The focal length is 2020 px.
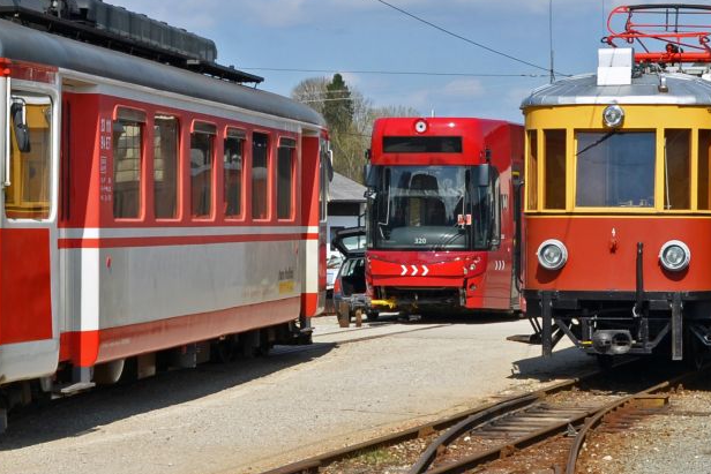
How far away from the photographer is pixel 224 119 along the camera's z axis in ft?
62.5

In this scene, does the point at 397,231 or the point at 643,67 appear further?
the point at 397,231

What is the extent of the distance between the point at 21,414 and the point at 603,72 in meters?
6.20

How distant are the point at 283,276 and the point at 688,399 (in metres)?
5.11

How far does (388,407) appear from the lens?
17.7 m

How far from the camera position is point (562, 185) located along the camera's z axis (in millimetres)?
18741

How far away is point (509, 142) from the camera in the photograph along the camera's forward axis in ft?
106

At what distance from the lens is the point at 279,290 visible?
845 inches

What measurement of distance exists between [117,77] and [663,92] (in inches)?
212

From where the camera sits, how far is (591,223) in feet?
60.8

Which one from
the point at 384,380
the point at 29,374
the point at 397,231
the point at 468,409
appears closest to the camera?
the point at 29,374

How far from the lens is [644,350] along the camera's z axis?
18.7 metres

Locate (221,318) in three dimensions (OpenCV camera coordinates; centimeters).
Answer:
(-126, 77, 1913)

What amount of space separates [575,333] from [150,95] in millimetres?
4742

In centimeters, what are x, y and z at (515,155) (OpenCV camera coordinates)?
(258, -132, 3253)

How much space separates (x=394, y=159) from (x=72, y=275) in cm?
1664

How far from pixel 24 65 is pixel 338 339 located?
13651mm

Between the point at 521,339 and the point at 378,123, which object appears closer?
the point at 521,339

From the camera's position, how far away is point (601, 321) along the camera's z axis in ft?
61.4

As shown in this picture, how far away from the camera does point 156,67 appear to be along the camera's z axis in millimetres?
17189

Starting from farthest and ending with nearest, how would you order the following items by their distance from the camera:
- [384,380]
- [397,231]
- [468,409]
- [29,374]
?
[397,231]
[384,380]
[468,409]
[29,374]

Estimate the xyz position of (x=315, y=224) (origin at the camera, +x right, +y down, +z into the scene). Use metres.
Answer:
(-0.45, -0.14, 22.86)

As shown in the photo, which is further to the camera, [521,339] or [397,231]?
[397,231]
